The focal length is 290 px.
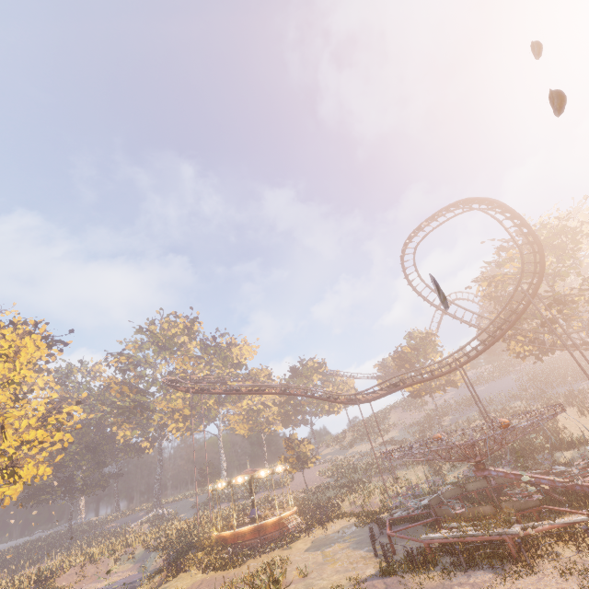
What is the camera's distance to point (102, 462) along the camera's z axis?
2105 inches

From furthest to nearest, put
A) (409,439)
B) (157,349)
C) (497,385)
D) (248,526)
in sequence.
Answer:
1. (157,349)
2. (497,385)
3. (409,439)
4. (248,526)

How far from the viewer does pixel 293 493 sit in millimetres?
43906

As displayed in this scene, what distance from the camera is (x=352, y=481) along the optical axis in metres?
37.0

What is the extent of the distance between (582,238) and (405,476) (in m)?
33.3

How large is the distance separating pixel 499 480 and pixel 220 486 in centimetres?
2176

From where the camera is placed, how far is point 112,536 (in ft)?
148

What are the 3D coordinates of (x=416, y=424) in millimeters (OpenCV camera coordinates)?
(22579, 24113, 54531)

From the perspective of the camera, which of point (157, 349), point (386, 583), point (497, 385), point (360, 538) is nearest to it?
point (386, 583)

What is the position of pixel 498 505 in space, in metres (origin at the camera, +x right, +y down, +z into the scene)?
(10.57, 10.95, 15.27)

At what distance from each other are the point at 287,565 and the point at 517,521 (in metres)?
12.2

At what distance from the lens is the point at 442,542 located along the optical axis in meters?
11.7

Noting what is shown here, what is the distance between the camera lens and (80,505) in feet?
216

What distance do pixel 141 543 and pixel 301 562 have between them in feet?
90.7

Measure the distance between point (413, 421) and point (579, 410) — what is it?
28.2 meters

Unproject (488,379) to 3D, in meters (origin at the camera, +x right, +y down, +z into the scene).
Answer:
(42.47, 18.66, 64.56)

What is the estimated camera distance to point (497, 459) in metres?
25.9

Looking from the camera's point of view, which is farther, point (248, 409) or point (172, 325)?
point (172, 325)

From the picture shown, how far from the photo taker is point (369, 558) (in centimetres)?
1470

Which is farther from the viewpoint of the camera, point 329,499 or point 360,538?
point 329,499

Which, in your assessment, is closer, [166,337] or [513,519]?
[513,519]

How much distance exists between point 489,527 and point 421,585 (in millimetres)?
3210

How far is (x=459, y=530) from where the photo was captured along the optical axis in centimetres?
1149
